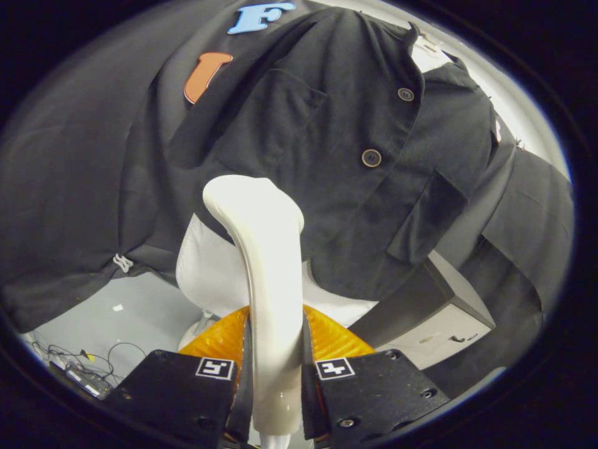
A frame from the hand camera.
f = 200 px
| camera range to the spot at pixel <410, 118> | 19.0cm |
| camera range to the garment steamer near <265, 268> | 11.6cm |
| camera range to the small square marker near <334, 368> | 6.0cm |
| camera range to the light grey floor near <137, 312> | 78.3cm |
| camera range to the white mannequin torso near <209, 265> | 24.9cm |
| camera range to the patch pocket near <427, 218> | 24.4cm |
